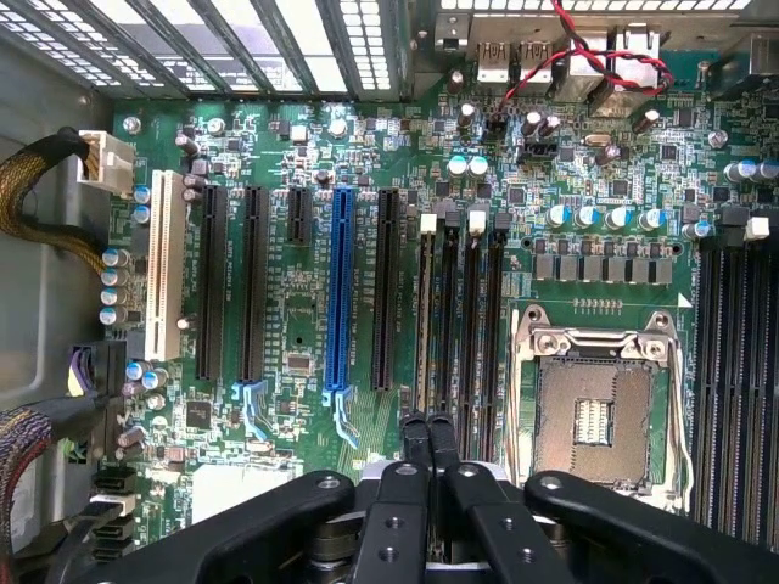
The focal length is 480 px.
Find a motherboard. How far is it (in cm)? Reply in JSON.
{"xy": [371, 264], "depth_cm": 22.1}
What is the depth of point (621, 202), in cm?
21.4
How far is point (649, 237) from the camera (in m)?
0.21
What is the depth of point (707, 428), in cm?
20.8
